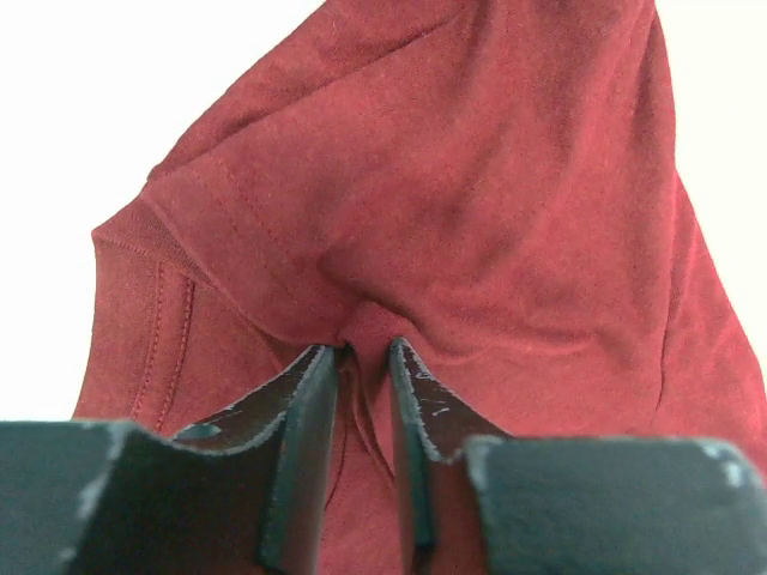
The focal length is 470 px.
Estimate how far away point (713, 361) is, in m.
0.20
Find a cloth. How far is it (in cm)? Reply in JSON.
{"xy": [444, 174], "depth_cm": 14.5}
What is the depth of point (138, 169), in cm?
12.7
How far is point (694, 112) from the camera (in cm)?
17.6
